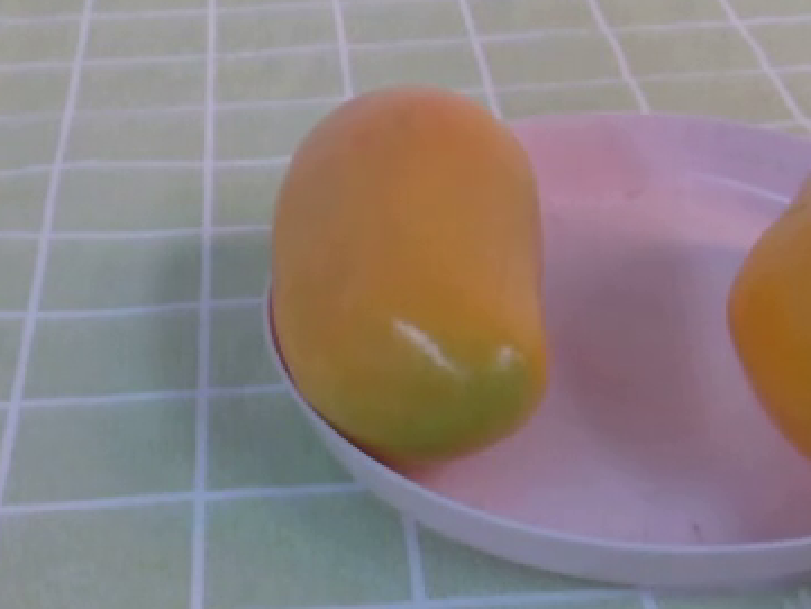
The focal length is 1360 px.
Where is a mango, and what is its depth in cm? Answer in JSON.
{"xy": [405, 295], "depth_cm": 28.1}
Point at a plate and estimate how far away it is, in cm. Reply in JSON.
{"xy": [650, 475], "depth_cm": 31.8}
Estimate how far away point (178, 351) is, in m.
0.364
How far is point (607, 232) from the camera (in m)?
0.396
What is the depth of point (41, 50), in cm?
50.9
